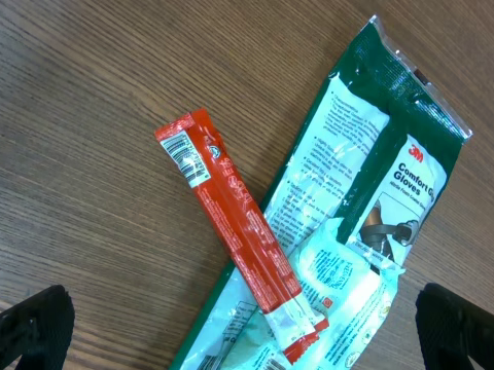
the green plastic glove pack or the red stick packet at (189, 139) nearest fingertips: red stick packet
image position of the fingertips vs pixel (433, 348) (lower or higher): higher
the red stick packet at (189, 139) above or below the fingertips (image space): above
